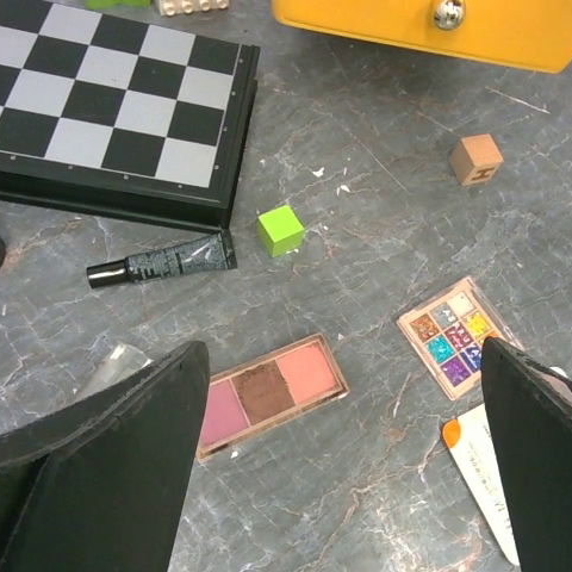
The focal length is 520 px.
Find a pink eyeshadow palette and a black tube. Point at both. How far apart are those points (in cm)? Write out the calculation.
Pink eyeshadow palette: at (284, 384), depth ~ 33.9 cm
Black tube: at (203, 255), depth ~ 35.7 cm
Gap across the image ~ 10.4 cm
Depth gap = 35.7 - 33.9 = 1.8 cm
Total distance = sqrt(gap across the image**2 + depth gap**2) = sqrt(10.4**2 + 1.8**2) = 10.6 cm
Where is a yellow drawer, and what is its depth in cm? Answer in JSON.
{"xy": [529, 35], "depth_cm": 35.6}
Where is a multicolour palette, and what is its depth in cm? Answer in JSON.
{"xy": [448, 327], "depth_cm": 38.5}
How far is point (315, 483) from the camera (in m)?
0.33
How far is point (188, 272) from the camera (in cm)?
35.8
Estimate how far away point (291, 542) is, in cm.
31.1
